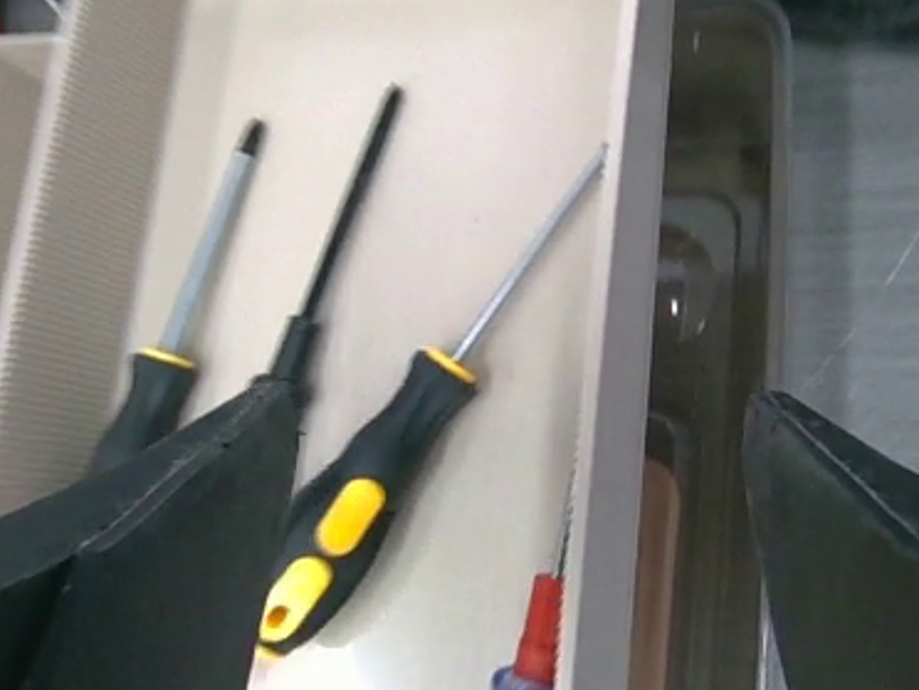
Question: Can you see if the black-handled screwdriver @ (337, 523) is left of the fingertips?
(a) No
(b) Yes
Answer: (b)

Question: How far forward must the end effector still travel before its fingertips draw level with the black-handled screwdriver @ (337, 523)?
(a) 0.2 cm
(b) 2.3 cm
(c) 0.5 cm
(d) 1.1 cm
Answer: (b)

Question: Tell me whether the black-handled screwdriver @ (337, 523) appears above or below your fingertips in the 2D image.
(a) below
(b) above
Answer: (a)

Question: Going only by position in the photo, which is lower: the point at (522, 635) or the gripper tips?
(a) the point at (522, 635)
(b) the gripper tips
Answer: (a)

